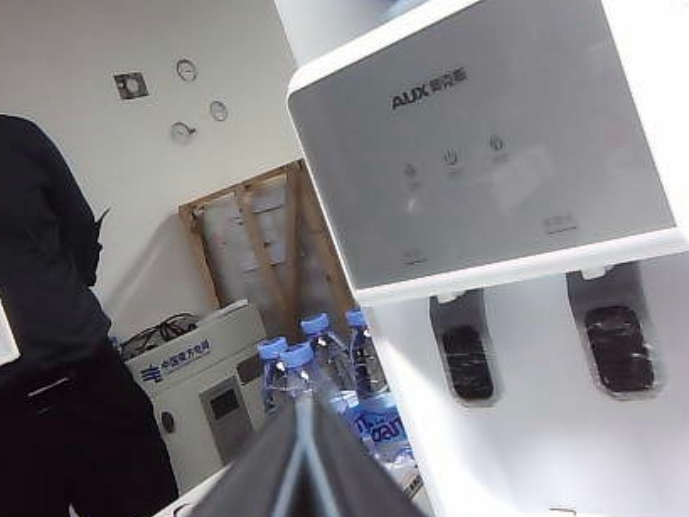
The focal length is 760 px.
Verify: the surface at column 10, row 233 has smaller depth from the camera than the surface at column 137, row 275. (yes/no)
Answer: Yes
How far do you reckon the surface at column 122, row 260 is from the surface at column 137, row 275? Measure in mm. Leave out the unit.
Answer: 68
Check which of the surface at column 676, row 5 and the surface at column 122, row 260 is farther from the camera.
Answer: surface at column 122, row 260
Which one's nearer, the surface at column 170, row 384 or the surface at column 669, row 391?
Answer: surface at column 669, row 391
